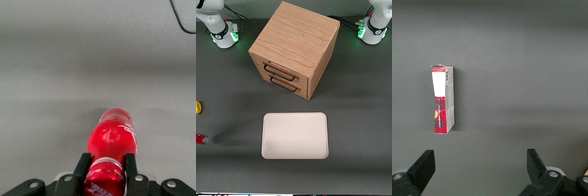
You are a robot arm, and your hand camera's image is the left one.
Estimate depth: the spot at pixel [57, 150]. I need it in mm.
420 millimetres or so.
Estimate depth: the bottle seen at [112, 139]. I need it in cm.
The camera is 15.6 centimetres from the bottle seen at [112, 139].
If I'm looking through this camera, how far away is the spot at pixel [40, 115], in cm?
41.7 centimetres or so.
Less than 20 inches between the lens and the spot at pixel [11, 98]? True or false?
true
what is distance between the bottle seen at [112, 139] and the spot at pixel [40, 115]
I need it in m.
Approximately 0.293 metres.
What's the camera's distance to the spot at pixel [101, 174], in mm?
The depth is 115 millimetres.
